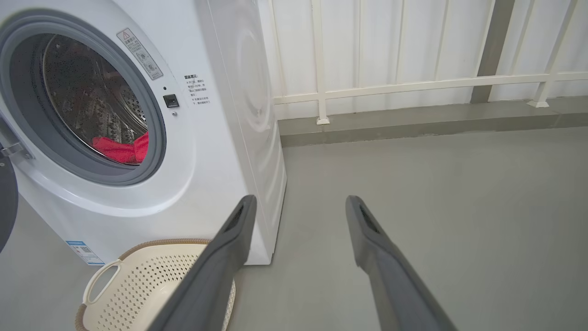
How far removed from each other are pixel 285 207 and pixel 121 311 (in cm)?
55.4

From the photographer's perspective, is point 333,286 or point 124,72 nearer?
point 124,72

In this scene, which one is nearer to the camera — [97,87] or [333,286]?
[333,286]

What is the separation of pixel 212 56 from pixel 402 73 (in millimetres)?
1226

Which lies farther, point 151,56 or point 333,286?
point 333,286

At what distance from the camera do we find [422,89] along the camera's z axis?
48.88 inches

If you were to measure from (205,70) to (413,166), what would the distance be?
0.91 meters

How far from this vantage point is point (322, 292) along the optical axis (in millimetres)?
563

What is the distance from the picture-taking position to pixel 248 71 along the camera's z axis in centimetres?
52.4

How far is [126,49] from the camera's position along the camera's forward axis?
1.151ft

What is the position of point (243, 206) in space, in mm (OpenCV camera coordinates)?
(-22, 9, 99)

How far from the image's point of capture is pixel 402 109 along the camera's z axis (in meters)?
1.39

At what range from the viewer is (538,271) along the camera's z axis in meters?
0.52

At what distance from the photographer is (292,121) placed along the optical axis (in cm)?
143.9

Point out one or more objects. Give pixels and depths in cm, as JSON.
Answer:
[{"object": "white railing", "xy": [413, 85], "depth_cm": 121.9}]

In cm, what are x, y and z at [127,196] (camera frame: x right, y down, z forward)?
(-40.2, 2.6, 53.3)

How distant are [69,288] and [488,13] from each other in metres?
2.08

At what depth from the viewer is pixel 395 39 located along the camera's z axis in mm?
1156
